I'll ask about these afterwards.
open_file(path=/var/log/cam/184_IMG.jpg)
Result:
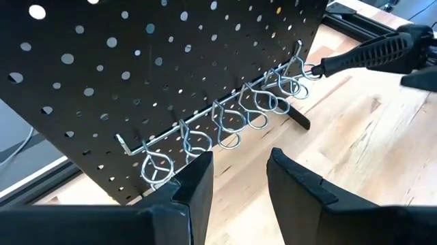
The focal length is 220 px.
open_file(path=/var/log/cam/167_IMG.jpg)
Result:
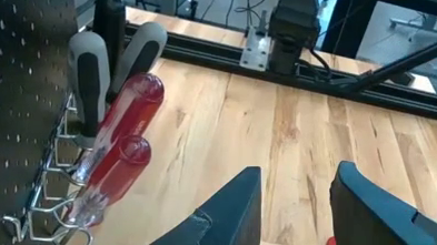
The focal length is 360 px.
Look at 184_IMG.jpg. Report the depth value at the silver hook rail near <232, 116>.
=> 28 centimeters
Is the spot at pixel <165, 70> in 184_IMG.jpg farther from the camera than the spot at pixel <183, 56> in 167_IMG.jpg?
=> No
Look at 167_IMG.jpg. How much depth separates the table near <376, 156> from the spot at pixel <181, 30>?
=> 24 centimeters
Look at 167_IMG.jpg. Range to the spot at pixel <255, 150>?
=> 54 centimeters
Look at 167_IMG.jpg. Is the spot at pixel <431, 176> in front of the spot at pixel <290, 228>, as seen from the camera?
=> No
